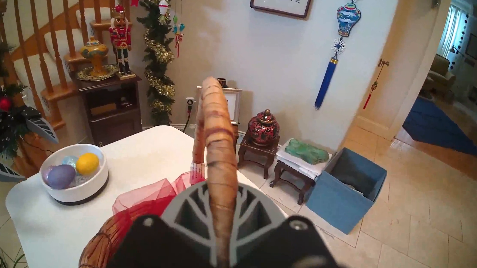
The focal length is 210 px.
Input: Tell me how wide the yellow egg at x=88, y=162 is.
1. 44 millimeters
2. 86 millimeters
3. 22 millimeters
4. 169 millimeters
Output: 1
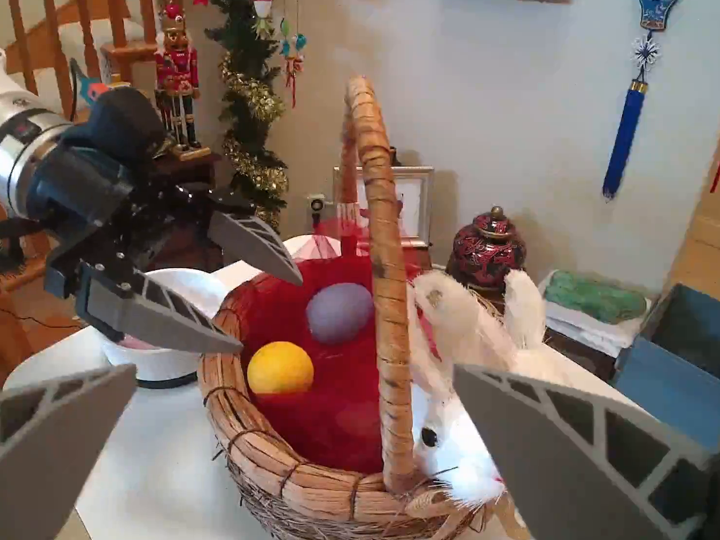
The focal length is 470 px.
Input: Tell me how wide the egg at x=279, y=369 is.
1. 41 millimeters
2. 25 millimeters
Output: 1
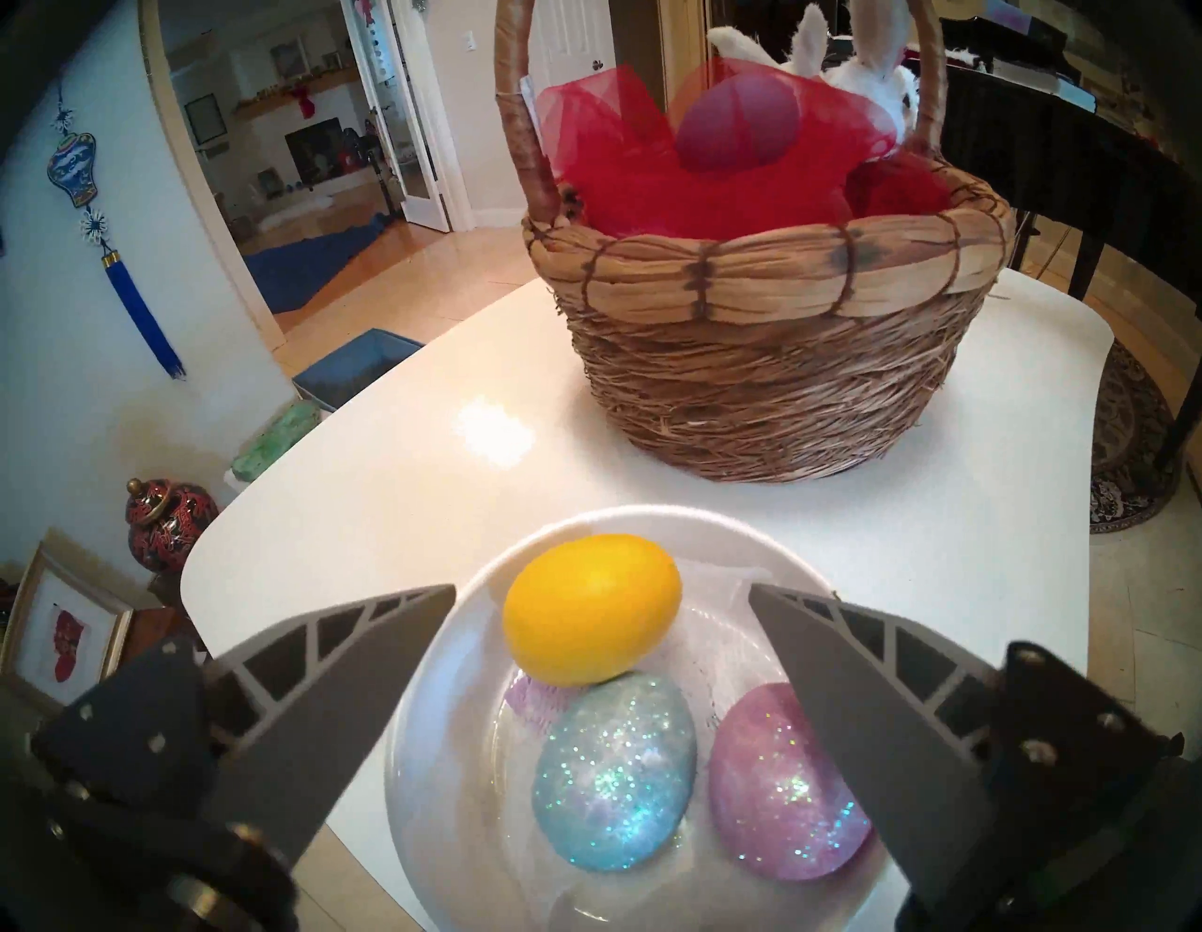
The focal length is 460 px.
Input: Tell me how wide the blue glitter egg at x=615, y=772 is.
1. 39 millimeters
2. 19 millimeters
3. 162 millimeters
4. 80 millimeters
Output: 1
